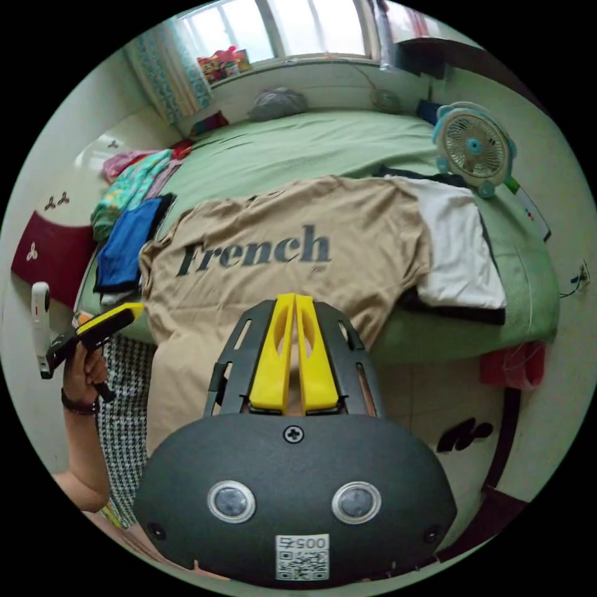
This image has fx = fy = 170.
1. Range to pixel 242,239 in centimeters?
Close to 35.8 cm.
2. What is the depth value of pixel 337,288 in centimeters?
Maybe 27.7 cm.
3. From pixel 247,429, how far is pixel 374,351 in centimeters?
~25.8 cm
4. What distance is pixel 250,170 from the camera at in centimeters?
It's 46.4 cm away.
